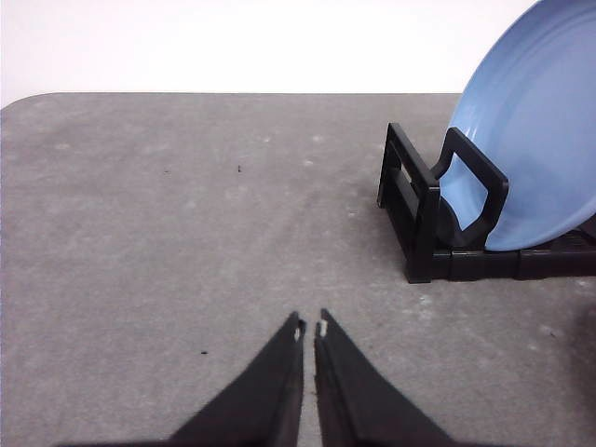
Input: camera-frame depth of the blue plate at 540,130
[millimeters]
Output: 330
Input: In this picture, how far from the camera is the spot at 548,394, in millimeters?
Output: 235
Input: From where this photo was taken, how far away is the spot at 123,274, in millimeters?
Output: 312
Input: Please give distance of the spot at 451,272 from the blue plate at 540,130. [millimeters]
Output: 133
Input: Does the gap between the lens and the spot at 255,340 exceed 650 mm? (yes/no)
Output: No.
